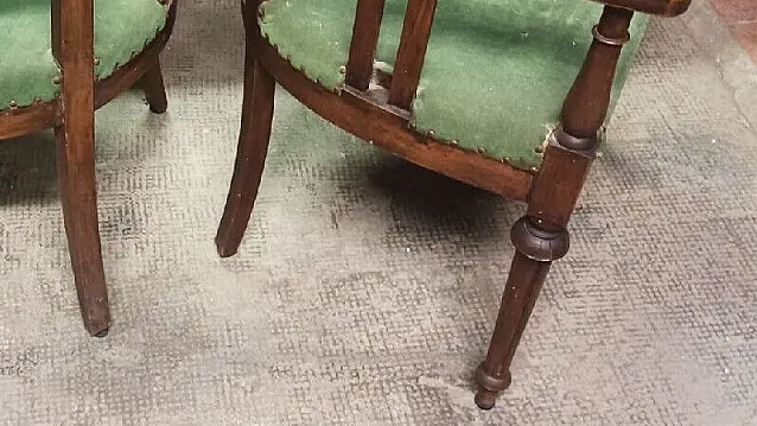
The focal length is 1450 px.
Please report the distance between the lens and the wooden furniture leg at column 552, row 201.
1: 0.72 m 2: 1.43 m

2: 1.43 m

